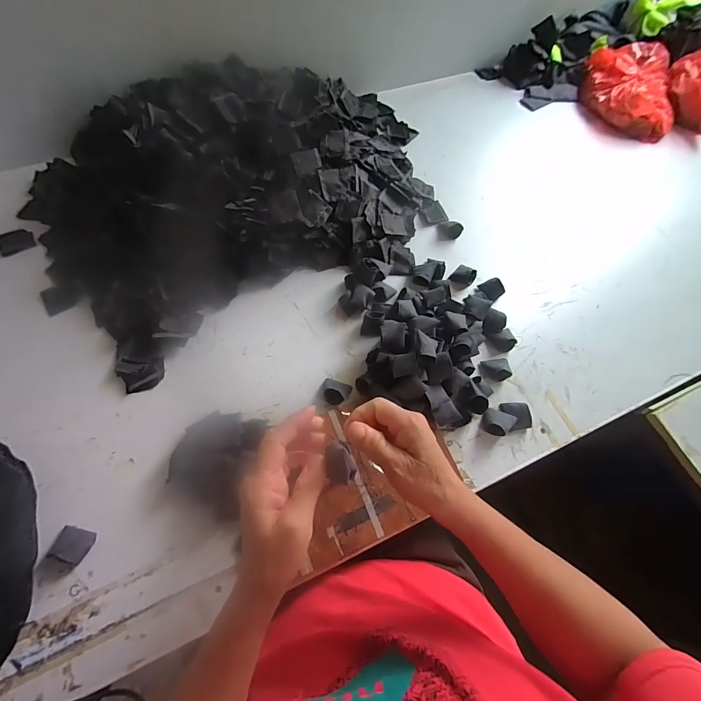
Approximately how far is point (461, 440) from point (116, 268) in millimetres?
599

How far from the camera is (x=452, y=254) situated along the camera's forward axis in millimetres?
644

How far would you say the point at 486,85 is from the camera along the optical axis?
0.854 metres

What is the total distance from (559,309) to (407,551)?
1.551 feet

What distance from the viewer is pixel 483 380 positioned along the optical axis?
0.529m

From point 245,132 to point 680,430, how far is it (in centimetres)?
86.3

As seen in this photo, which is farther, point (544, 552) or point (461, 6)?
point (461, 6)

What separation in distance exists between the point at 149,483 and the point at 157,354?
18.4 cm

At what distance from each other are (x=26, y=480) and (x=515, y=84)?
124.5 cm

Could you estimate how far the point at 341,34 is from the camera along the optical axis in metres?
0.738

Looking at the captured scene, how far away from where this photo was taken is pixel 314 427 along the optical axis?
29.8cm

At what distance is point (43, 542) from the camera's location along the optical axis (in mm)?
413

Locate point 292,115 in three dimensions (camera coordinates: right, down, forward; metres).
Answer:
(-0.108, -0.433, 0.624)

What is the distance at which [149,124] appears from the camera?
1.716ft

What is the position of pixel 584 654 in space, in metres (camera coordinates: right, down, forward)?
(0.175, 0.227, 0.252)

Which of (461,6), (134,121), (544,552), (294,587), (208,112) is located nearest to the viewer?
(544,552)

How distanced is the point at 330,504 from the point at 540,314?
46.8 cm

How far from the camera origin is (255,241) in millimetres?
535

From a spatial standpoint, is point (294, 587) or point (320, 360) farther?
point (320, 360)

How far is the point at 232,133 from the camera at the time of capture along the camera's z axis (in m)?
0.594

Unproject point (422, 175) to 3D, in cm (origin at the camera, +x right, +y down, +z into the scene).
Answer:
(15.3, -37.2, 71.7)

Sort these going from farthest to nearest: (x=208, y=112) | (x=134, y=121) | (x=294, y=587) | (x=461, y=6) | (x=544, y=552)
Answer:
(x=461, y=6), (x=208, y=112), (x=134, y=121), (x=294, y=587), (x=544, y=552)
